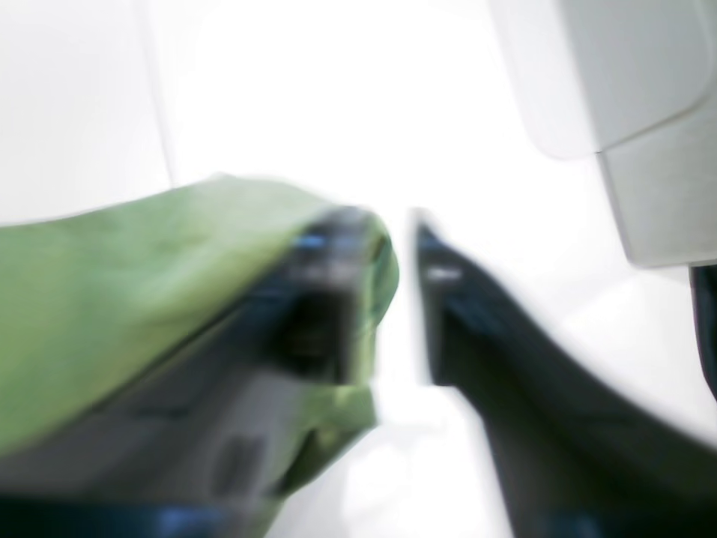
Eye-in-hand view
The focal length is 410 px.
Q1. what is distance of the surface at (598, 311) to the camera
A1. 32.7 cm

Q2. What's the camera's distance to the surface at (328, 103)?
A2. 29.3 cm

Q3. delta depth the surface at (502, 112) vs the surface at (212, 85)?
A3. 5.1 cm

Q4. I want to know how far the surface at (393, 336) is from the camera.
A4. 28.5 cm

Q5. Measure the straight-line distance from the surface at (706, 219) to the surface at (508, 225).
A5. 13.7 cm

